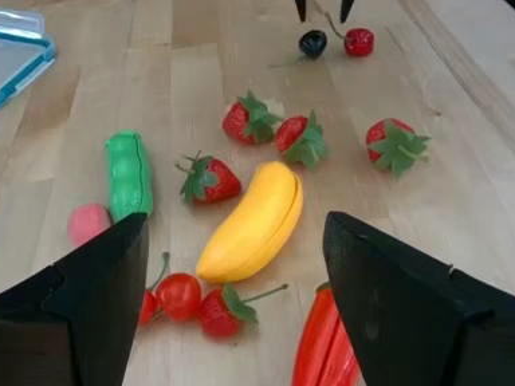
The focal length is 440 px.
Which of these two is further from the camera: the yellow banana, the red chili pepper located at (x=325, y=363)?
yellow banana
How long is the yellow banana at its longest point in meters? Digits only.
0.081
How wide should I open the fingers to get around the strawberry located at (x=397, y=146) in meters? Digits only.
0.035
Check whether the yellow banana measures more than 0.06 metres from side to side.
No
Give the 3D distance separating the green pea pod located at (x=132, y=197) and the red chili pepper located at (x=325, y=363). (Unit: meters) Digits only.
0.150
